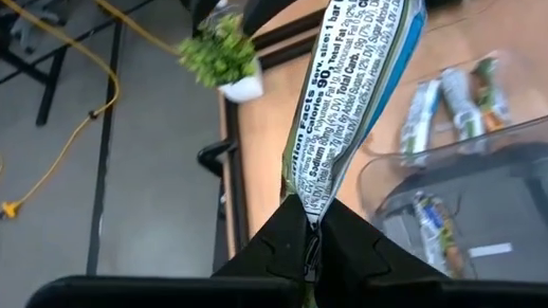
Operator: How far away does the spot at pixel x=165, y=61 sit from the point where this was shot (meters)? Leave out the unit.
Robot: 2.33
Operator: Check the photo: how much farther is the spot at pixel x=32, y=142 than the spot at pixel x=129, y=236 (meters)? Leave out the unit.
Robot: 0.78
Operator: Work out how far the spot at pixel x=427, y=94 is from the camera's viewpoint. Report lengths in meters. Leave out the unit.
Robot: 0.49
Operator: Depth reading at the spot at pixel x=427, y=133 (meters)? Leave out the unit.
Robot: 0.47
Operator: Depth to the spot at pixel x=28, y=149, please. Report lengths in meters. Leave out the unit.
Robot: 2.54
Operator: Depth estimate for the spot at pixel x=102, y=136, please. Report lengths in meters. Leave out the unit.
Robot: 2.25
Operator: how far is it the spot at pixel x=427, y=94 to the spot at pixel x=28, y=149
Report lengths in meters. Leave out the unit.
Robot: 2.94
